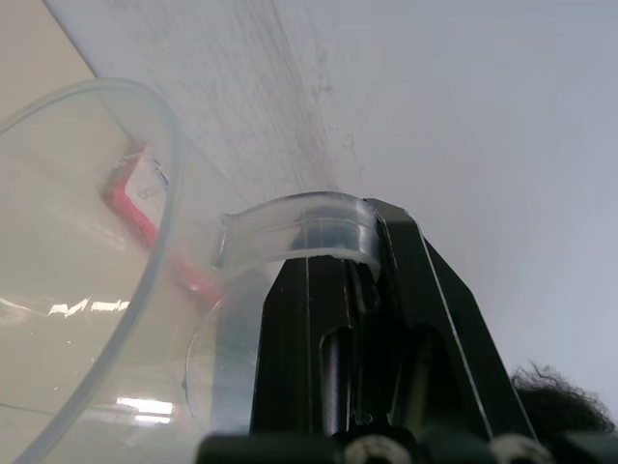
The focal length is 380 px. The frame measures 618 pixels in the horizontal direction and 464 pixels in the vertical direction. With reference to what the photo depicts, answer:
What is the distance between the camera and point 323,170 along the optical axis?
0.673 m

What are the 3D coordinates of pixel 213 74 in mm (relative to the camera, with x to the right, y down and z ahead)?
(-138, -228, 569)

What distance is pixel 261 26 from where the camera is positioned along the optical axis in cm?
53.3

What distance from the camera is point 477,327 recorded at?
0.207ft

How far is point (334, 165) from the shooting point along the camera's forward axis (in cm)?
66.9

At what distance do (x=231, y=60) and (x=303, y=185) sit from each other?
236 mm

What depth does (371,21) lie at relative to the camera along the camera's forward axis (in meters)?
0.540

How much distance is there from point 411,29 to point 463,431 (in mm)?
594

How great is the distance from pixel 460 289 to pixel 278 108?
22.76 inches

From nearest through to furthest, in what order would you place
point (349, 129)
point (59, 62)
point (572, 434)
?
point (572, 434), point (59, 62), point (349, 129)

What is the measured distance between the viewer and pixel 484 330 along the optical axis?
0.063 m

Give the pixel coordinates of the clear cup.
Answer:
[87,290]

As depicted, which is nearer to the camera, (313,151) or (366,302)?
(366,302)

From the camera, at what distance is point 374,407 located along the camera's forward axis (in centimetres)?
6.9

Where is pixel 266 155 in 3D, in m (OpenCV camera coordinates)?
(-0.068, -0.123, 0.652)

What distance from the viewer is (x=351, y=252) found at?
0.068 metres

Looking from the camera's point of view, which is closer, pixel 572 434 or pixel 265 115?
pixel 572 434

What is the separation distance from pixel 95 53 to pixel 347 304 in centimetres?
60.0
